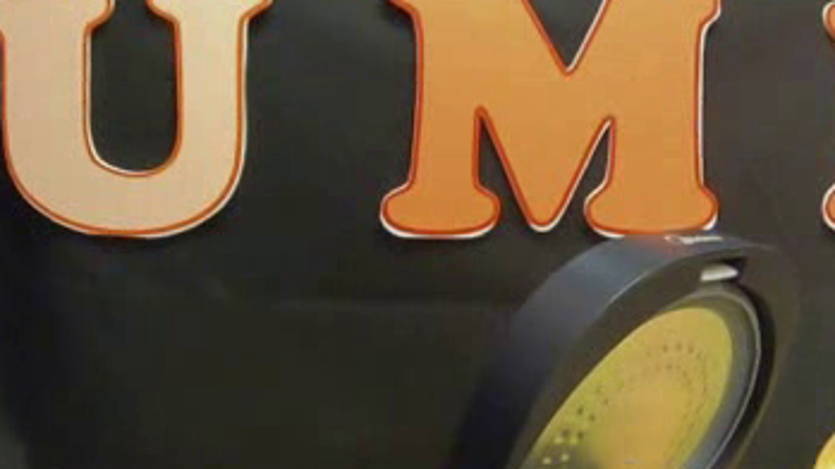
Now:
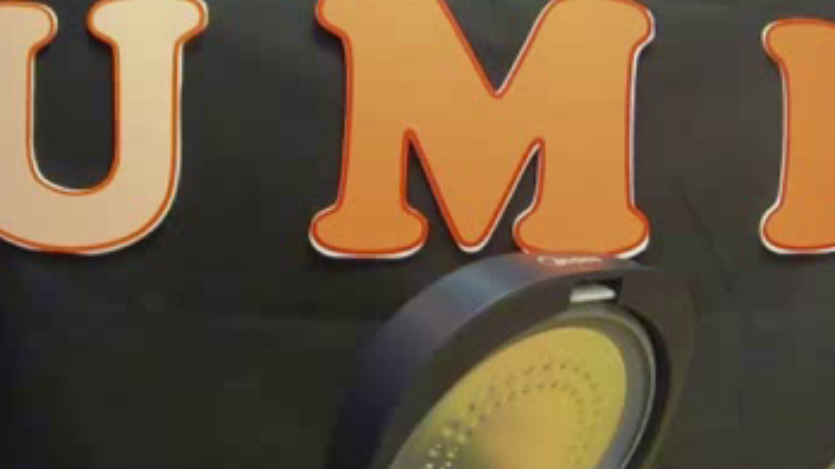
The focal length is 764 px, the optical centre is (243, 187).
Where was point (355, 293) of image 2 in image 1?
[428, 274]
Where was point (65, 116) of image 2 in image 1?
[124, 96]
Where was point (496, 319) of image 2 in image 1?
[635, 300]
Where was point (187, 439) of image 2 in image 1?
[252, 427]
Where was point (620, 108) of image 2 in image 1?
[689, 86]
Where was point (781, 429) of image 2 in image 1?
out of view
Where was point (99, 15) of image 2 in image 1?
out of view
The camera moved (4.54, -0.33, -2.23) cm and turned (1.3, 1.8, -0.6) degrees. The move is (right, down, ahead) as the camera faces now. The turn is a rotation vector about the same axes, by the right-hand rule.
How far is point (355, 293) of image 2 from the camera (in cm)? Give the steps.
Same point in image 1: (428, 274)
Lens distortion: too large to triangulate
Depth by eye ≈ 78.1 cm
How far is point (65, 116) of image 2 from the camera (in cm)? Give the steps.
Same point in image 1: (124, 96)
Lens distortion: too large to triangulate
Depth by eye ≈ 81.6 cm
